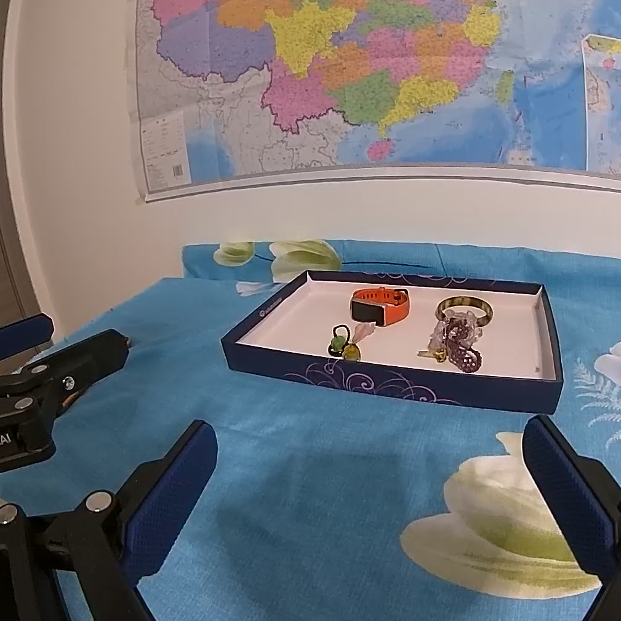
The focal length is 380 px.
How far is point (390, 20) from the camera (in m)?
0.387
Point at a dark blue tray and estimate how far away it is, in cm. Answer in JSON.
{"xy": [391, 388], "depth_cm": 29.4}
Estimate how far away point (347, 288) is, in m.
0.476
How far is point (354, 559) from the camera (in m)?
0.174
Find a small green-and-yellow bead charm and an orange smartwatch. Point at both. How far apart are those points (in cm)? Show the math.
Small green-and-yellow bead charm: at (341, 343), depth: about 36.1 cm
Orange smartwatch: at (380, 306), depth: about 39.2 cm
Difference across the image: about 5.2 cm
Depth difference = 39.2 - 36.1 = 3.1 cm
Total distance = sqrt(difference across the image^2 + depth difference^2) = sqrt(5.2^2 + 3.1^2) = 6.1 cm
